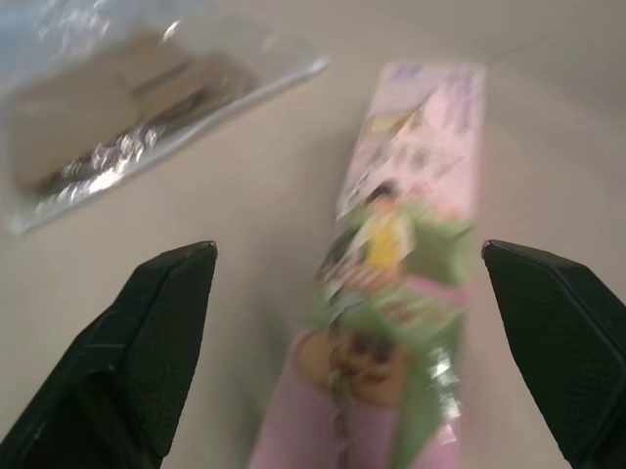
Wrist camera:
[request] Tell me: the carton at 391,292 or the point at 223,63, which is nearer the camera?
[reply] The carton at 391,292 is nearer.
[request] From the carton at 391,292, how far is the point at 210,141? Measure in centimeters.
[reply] ~20.5cm
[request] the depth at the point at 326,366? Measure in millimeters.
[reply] Around 116mm.
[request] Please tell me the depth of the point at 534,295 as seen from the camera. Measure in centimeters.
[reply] That's 7.8cm.
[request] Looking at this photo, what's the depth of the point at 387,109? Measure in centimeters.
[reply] 19.0cm.
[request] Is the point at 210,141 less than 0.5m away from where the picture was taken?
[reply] yes
